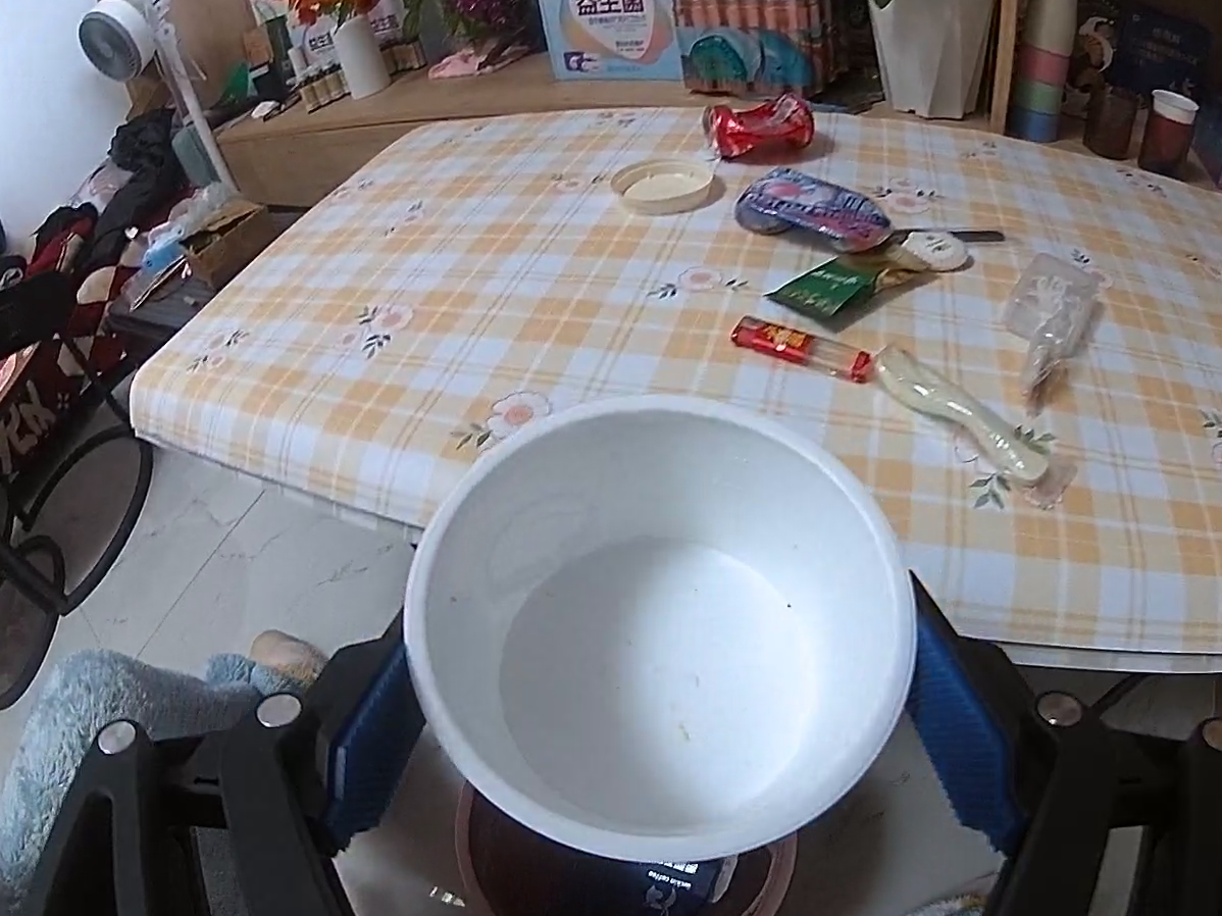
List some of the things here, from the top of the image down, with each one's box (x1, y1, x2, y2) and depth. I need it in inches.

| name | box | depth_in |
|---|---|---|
| white flower pot | [334, 15, 391, 99] | 43.7 |
| crushed red can | [704, 94, 815, 159] | 21.6 |
| purple snack package | [734, 167, 893, 253] | 18.4 |
| green snack packet | [767, 232, 969, 319] | 15.6 |
| clear plastic wrapper | [1003, 253, 1100, 408] | 14.7 |
| red snack wrapper | [731, 316, 873, 384] | 14.2 |

